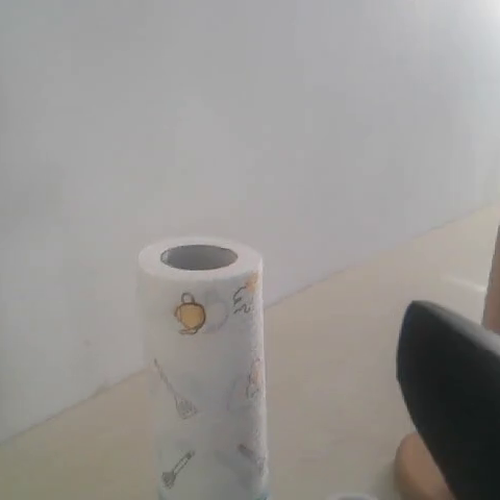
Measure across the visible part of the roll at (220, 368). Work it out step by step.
True span ≈ 7.2 cm
Opposite edges: (150, 371), (264, 367)
Span in the image = √((264 - 150)² + (371 - 367)²) = 114 px
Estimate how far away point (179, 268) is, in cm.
33.0
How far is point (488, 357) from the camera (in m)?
0.092
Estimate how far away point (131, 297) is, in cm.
64.1
